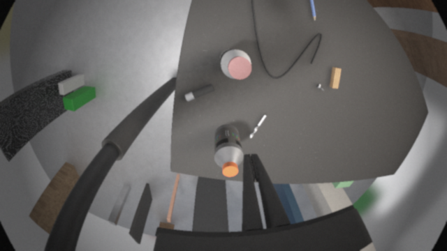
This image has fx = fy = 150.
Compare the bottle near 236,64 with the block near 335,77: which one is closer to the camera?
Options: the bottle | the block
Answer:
the bottle
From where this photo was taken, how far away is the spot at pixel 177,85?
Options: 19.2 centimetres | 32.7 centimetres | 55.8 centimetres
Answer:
32.7 centimetres
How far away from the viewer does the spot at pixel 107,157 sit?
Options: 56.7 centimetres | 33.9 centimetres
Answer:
33.9 centimetres
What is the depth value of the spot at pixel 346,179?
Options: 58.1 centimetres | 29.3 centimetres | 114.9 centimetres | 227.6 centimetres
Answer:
58.1 centimetres
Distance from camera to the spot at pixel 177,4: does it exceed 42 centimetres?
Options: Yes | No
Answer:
Yes
